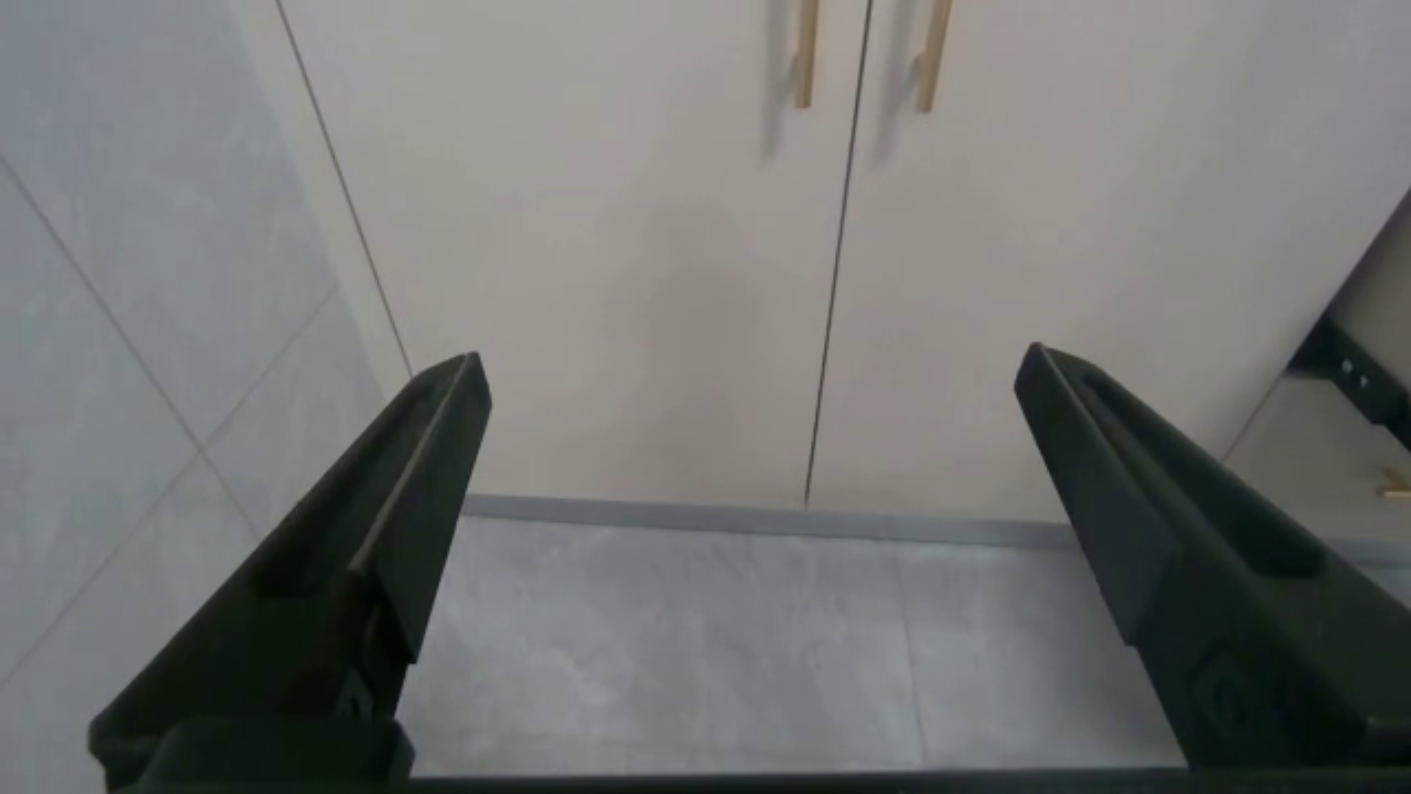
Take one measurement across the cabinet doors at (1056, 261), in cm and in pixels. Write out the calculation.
Physical size: about 42.1 cm
Edges: (843, 261), (1356, 261)
Size in the image = 1356 - 843 = 513 px
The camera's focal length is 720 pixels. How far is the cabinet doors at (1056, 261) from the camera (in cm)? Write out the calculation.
Depth = focal length * physical size / size in the image = 720 * 42.1 / 513 = 59.1 cm
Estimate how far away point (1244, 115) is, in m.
0.507
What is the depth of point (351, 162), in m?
0.568
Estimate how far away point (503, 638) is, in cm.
85.8
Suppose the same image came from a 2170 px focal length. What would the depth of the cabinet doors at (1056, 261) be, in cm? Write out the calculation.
Depth = focal length * physical size / size in the image = 2170 * 42.1 / 513 = 178.1 cm
